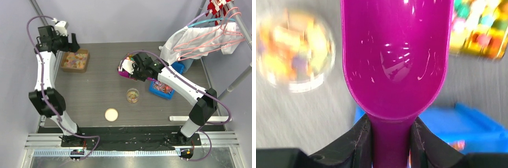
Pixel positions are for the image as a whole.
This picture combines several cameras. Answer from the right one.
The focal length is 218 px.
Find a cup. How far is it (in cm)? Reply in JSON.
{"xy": [291, 49], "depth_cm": 25.1}
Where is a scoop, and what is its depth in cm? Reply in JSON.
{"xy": [395, 43], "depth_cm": 13.8}
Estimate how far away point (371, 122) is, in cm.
12.3
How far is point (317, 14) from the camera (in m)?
0.266
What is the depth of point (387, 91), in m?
0.132
